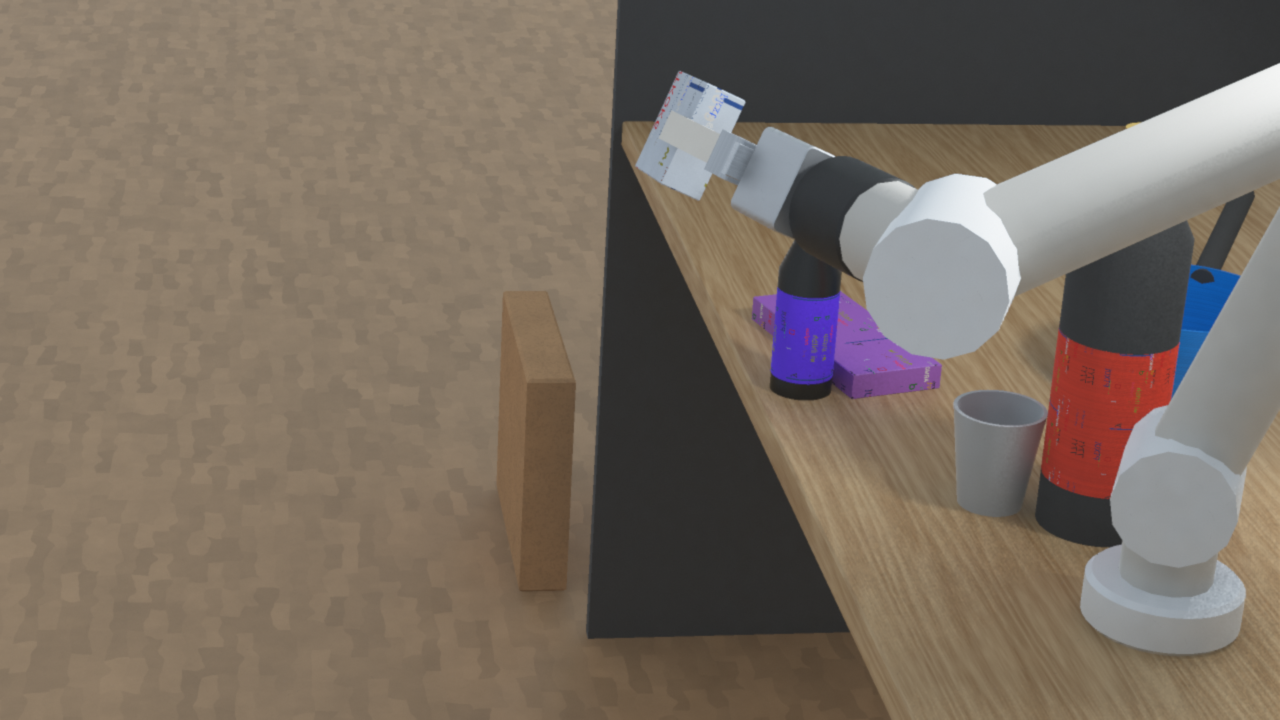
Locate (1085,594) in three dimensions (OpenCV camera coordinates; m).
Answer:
(0.310, 0.163, 1.665)

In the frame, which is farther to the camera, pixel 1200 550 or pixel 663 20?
pixel 663 20

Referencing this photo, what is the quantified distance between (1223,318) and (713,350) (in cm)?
133.0

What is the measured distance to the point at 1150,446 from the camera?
1.60 metres

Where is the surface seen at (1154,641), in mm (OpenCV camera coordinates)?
(349, 191, 1624)

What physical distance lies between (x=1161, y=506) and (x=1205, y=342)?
113 millimetres

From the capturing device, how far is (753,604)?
3014 millimetres

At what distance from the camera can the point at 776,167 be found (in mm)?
1505

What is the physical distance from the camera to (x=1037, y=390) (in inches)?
81.06

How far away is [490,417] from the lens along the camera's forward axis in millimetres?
3621

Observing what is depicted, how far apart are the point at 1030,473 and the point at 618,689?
1.16m

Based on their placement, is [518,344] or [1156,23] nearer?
[1156,23]

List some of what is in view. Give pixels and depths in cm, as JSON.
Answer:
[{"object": "box", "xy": [696, 109], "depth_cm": 161.9}, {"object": "cup", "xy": [995, 449], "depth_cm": 179.0}]

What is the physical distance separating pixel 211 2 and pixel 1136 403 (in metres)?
4.47

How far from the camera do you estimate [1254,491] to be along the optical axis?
6.195 ft

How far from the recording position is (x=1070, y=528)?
1.78 meters

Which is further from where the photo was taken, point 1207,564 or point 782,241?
point 782,241

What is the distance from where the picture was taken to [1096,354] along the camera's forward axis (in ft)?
5.67
